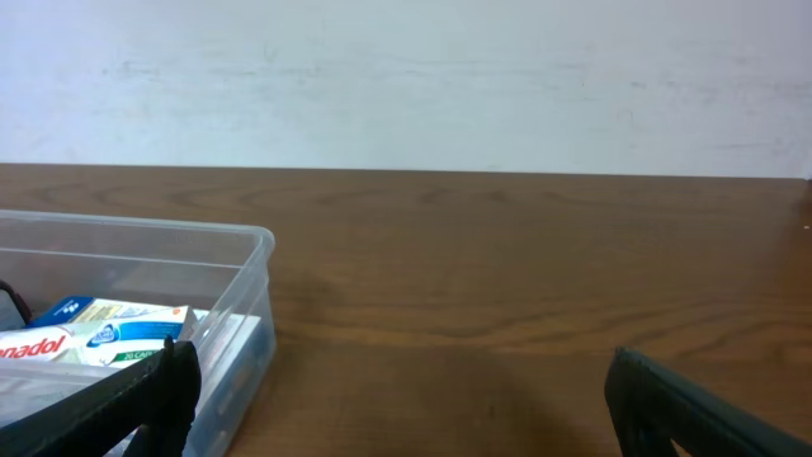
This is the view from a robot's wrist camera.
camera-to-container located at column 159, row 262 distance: 31.0 centimetres
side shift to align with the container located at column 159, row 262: 18.6 centimetres left
